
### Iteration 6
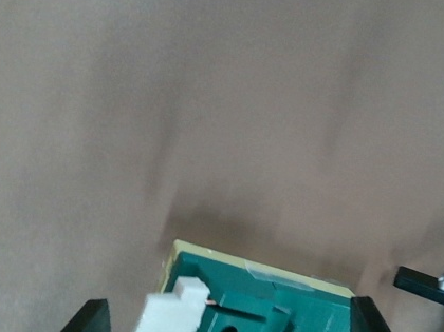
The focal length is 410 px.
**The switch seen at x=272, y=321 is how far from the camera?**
about 22 cm

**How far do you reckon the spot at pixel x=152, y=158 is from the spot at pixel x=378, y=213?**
about 15 cm

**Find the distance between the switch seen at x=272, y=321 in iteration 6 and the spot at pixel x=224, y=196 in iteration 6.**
about 7 cm


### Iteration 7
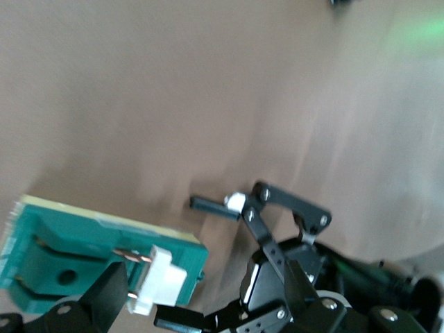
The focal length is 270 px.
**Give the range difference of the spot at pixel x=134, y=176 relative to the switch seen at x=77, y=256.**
about 5 cm

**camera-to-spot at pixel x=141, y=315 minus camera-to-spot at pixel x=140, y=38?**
about 4 cm

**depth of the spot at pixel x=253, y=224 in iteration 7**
about 20 cm

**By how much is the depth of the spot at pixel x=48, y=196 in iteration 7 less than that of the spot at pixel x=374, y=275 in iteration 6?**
10 cm

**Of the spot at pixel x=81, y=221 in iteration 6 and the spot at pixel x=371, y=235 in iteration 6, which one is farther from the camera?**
the spot at pixel x=371, y=235 in iteration 6

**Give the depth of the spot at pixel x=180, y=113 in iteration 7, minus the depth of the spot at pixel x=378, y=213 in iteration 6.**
-6 cm

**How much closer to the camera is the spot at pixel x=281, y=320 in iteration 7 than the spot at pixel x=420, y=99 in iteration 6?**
4 cm

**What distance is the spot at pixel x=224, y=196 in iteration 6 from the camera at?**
about 23 cm

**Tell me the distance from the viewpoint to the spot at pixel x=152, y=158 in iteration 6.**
about 22 cm

